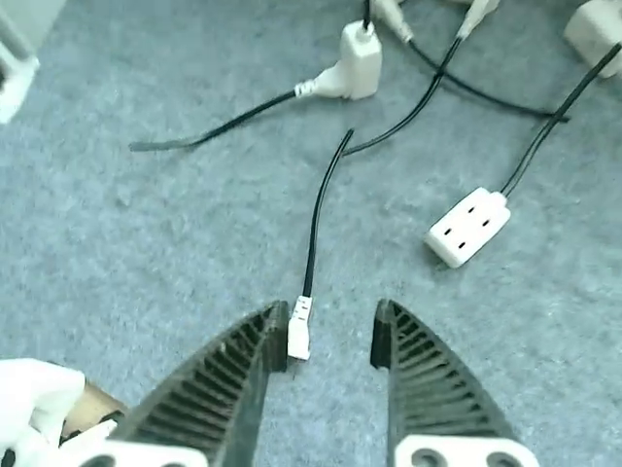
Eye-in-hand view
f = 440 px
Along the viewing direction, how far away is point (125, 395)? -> 28.8 centimetres
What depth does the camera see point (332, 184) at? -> 31.3 centimetres
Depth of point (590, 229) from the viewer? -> 29.5 centimetres
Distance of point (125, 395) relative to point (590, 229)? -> 32.7 centimetres
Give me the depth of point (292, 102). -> 33.1 centimetres
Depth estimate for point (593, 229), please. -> 29.5 centimetres
